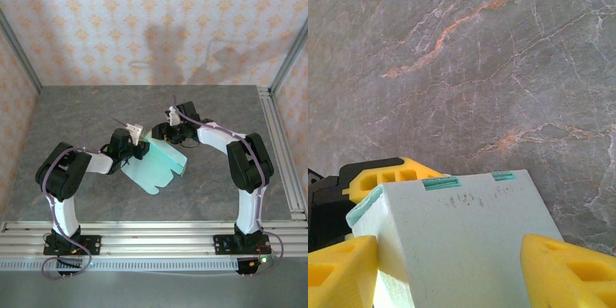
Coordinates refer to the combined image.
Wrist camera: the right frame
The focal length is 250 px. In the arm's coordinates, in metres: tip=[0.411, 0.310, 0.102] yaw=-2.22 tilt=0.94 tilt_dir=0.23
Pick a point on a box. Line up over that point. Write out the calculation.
Box: at (466, 244)
Going straight down, the gripper lands at: (450, 246)
Error right in the picture ~ 0.004 m
Error up in the picture ~ 0.000 m
Picture right, in the arm's axes = (cos(yaw), sin(yaw)) = (cos(-2.22), sin(-2.22)) = (-0.605, -0.797)
Picture up, in the arm's axes = (-sin(yaw), cos(yaw)) = (0.797, -0.605)
Move = error right * picture right + error up * picture up = 0.004 * (-0.605, -0.797) + 0.000 * (0.797, -0.605) = (-0.002, -0.003) m
Goal = tip + move = (0.411, 0.310) + (-0.002, -0.003) = (0.409, 0.307) m
Length of the move = sqrt((-0.002)**2 + (-0.003)**2) = 0.004 m
Lined up before the move (within 0.02 m)? 0.004 < 0.02, so yes
